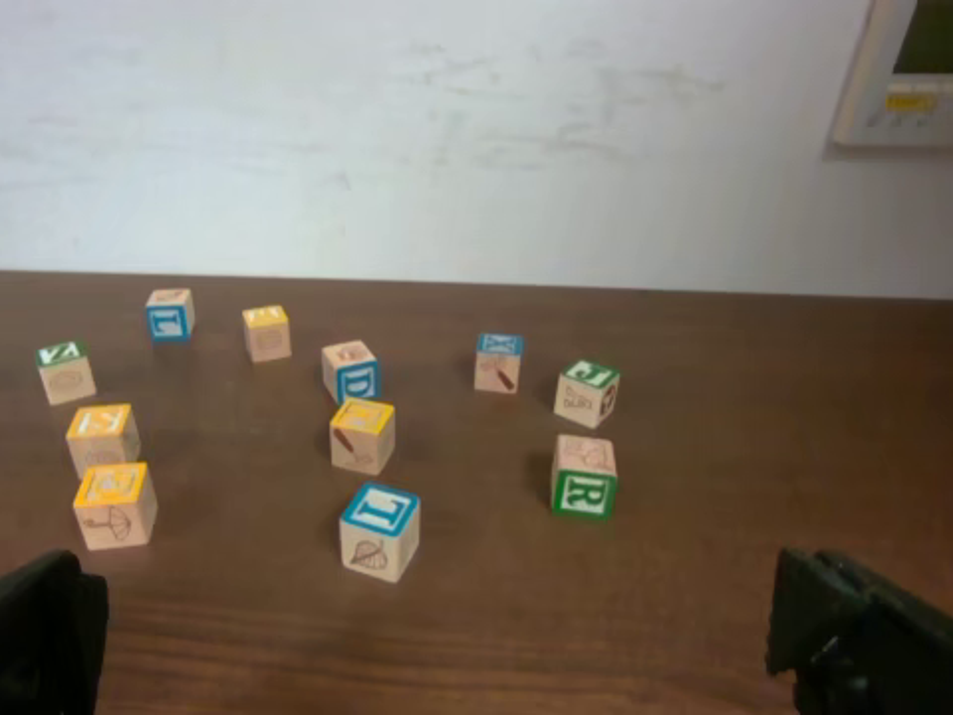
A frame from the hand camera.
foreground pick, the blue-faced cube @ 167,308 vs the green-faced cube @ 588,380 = green-faced cube
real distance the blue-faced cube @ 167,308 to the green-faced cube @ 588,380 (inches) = 12.8
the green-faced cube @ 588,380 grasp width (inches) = 1.5
